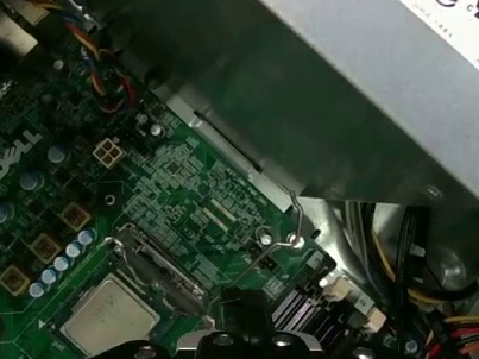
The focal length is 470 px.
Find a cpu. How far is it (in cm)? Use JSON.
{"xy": [106, 317], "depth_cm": 20.2}
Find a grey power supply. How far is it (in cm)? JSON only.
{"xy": [310, 11], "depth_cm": 8.6}
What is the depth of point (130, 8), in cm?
16.3
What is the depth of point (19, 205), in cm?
21.1
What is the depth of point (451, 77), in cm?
8.6
